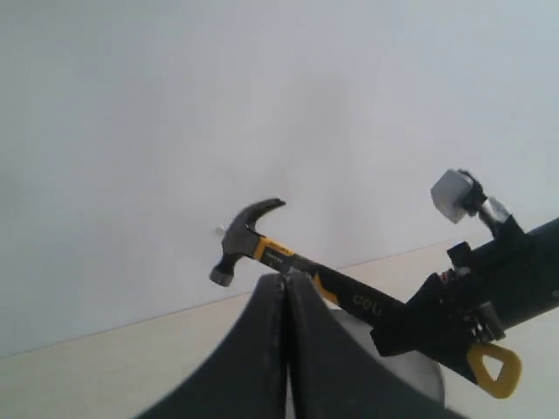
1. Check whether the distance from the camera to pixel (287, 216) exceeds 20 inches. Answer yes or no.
yes
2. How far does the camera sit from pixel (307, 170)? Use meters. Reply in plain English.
Pixel (307, 170) appears at a camera distance of 0.695 meters.
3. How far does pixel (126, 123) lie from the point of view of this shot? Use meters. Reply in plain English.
Pixel (126, 123) is at a depth of 0.584 meters.
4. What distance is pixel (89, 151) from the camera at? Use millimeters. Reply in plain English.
The estimated depth of pixel (89, 151) from the camera is 579 millimeters.
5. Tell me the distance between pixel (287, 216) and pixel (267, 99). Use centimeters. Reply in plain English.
In the real scene, pixel (287, 216) and pixel (267, 99) are separated by 19.4 centimeters, point to point.
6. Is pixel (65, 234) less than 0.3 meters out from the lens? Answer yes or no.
no
